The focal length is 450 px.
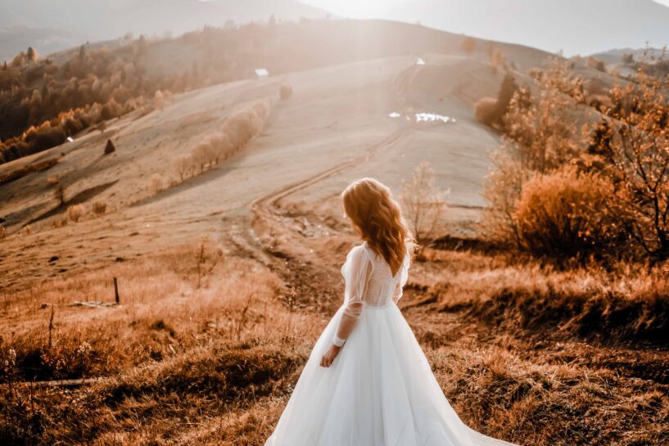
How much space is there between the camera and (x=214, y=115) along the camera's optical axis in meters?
74.0

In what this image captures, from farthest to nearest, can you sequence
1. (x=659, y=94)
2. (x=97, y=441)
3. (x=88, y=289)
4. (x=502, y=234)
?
(x=502, y=234), (x=88, y=289), (x=659, y=94), (x=97, y=441)

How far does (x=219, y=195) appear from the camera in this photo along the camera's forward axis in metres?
36.2

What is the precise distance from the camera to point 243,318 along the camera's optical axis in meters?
10.1

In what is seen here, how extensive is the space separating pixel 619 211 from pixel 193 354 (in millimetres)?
12588

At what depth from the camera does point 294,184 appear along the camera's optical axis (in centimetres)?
3701

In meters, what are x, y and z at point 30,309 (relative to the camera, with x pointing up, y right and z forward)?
(-2.25, -7.83, 11.84)

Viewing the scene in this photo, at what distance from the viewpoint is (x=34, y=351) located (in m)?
7.78

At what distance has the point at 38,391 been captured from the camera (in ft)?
21.0

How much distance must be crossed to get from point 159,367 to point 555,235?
14847 mm

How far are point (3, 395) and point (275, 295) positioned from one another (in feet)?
27.6

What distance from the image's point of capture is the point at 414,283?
1413cm

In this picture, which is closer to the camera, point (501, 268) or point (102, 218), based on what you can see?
point (501, 268)

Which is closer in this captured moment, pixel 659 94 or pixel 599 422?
pixel 599 422

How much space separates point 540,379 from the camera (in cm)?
602

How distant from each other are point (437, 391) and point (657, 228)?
1040 cm

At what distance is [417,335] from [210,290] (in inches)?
276

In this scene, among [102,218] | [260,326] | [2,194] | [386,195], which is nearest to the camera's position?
[386,195]

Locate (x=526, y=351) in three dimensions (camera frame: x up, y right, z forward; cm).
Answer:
(-233, 347, 788)

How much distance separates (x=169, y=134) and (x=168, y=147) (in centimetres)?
736

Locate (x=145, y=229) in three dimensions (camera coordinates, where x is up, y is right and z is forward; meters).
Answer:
(-0.39, -11.14, 26.88)

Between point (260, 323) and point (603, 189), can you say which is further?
point (603, 189)

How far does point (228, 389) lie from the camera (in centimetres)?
671
